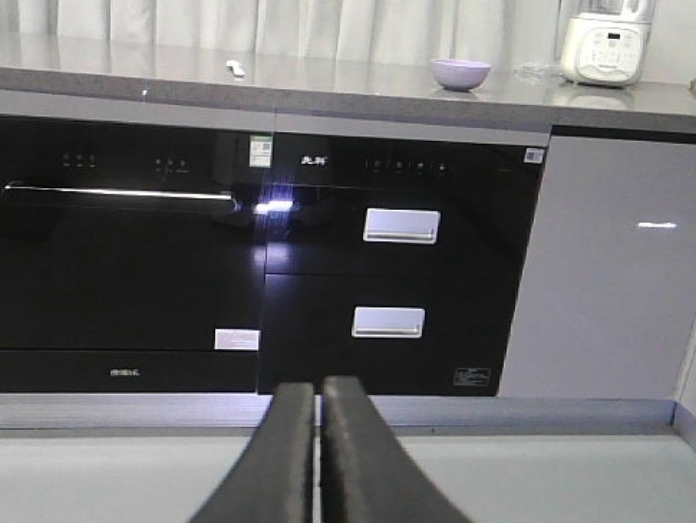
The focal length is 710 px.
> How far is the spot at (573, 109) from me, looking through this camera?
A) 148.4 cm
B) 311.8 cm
A
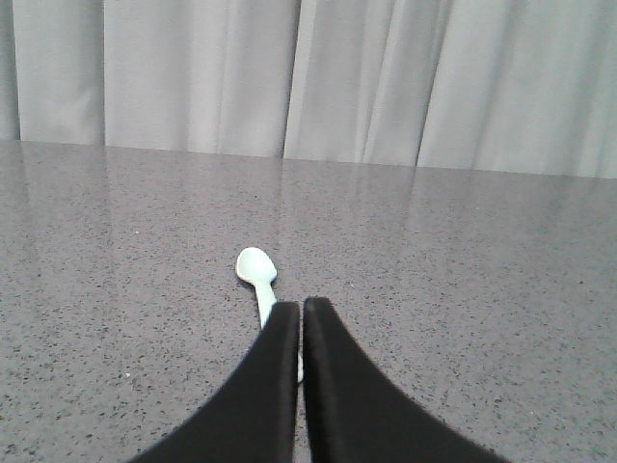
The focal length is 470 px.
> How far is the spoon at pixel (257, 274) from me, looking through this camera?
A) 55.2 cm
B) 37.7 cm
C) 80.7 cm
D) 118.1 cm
B
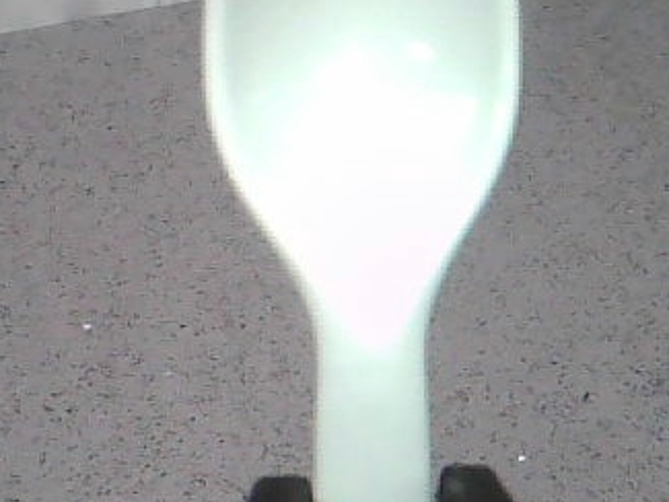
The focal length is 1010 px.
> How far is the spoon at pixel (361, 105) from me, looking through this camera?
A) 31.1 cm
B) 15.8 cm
B
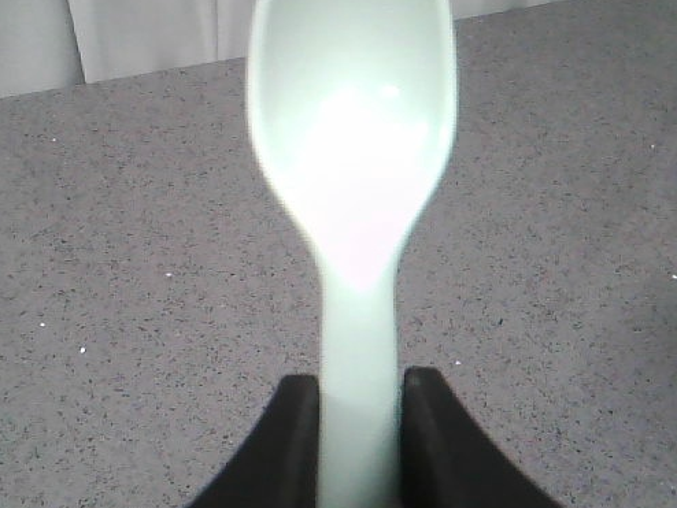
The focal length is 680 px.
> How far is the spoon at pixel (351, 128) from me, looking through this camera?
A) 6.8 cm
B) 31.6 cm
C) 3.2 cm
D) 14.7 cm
D
